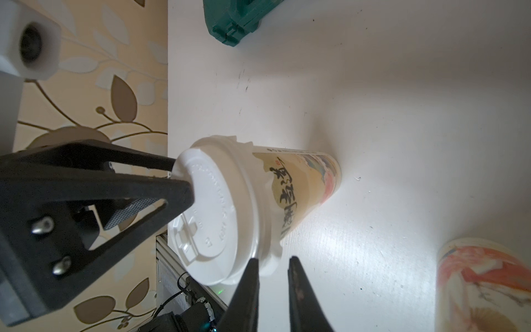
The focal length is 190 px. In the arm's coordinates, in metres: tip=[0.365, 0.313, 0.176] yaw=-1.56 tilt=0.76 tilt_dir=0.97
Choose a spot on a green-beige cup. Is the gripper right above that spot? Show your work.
Green-beige cup: pixel (483, 281)
Going straight down, the gripper lands at: (278, 263)
Offset right in the image ~ 0.091 m
Offset up in the image ~ -0.015 m
Image right, in the arm's axes = (cos(yaw), sin(yaw)) = (cos(-1.56), sin(-1.56)) = (0.011, -1.000)
Image up, in the arm's axes = (-sin(yaw), cos(yaw)) = (1.000, 0.011)
Move = offset right * image right + offset up * image up = 0.091 * (0.011, -1.000) + (-0.015) * (1.000, 0.011) = (-0.014, -0.091) m
New position = tip + move = (0.365, 0.313) + (-0.014, -0.091) = (0.351, 0.222) m
Distance to move = sqrt((-0.014)**2 + (-0.091)**2) = 0.092 m
Lined up (within 0.02 m)? 0.092 >= 0.02, so no
